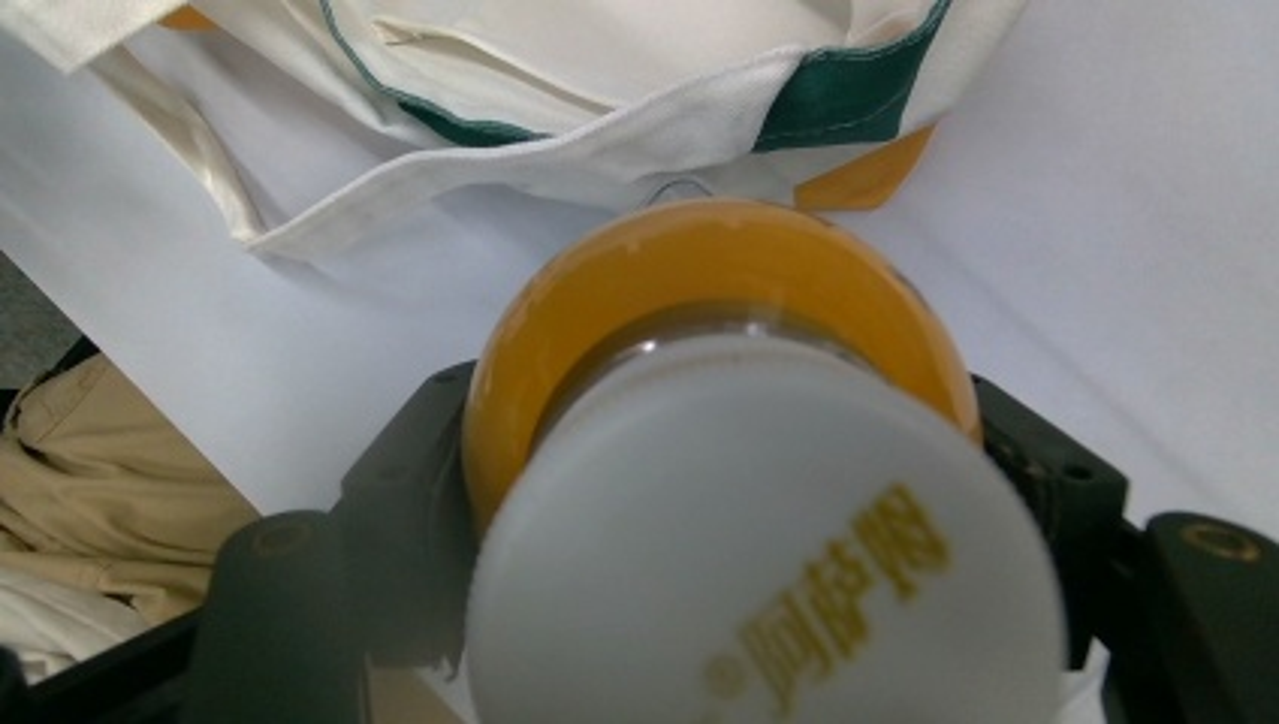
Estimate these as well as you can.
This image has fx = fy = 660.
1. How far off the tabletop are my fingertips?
0.167 m
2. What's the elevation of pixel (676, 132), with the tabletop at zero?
0.112 m
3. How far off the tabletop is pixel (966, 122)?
0.000 m
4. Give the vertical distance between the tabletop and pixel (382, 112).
0.064 m
